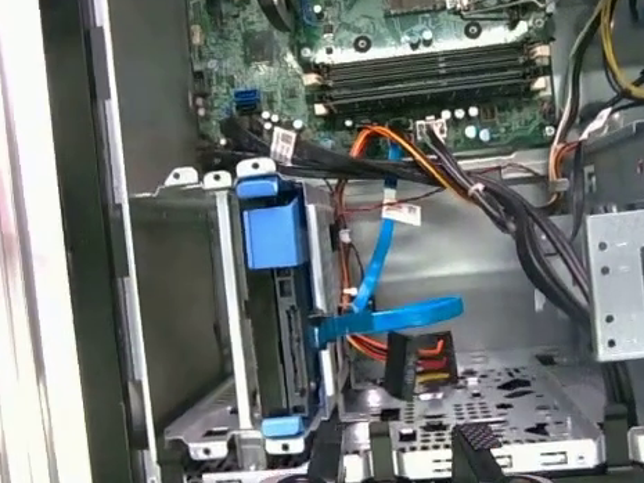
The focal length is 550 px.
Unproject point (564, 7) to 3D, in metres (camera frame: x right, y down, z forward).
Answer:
(0.165, -0.160, 0.359)

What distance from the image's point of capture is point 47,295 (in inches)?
17.23

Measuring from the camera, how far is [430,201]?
1.270 ft

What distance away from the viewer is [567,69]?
35.1 centimetres

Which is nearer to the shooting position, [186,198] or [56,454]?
[186,198]

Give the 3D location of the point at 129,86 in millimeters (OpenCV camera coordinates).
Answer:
(-98, -80, 289)

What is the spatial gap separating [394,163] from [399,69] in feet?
0.258

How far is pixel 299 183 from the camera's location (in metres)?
0.253

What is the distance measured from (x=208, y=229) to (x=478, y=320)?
0.671ft

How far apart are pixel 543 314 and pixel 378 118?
178 mm

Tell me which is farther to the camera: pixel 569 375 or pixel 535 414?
pixel 569 375

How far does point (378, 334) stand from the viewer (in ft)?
0.983

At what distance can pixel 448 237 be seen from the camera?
38.6 centimetres

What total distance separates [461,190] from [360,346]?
10.6cm

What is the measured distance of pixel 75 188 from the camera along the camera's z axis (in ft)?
0.785

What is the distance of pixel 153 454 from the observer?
244 millimetres

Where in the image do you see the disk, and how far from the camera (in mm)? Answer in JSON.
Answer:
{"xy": [274, 240], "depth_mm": 244}

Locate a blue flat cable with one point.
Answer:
(388,317)

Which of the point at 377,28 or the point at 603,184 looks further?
the point at 377,28
